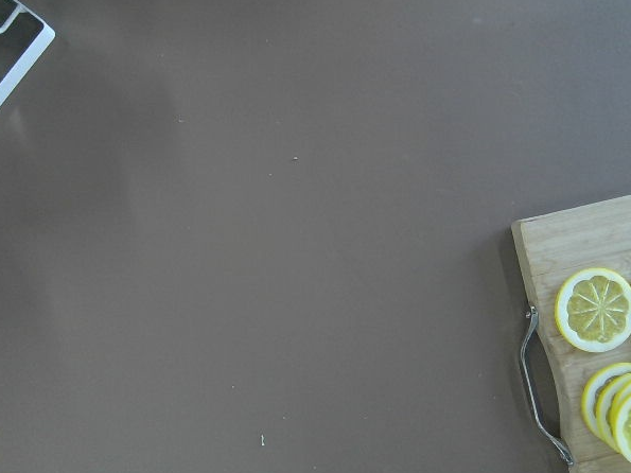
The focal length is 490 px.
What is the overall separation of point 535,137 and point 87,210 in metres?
0.341

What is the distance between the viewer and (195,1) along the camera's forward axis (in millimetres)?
375

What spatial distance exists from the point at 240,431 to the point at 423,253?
0.614ft

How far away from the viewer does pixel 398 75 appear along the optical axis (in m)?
0.376

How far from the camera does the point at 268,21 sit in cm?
37.6

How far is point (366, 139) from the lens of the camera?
1.223 ft

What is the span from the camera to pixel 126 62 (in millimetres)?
371

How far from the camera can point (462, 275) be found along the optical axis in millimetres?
369

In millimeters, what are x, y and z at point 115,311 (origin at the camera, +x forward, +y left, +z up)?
(361, 147, -55)

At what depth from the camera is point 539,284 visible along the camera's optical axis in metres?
0.353

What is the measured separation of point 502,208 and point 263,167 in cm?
18.2

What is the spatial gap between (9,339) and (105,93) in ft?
0.642

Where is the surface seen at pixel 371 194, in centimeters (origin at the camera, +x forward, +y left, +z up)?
(37.1, -4.2, 3.1)

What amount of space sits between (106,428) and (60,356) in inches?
2.45

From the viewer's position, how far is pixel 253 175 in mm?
369

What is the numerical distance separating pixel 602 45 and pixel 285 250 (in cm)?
29.1

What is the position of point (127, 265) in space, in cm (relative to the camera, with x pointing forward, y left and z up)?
(36.3, 13.9, -2.2)

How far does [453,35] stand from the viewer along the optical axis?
14.91 inches
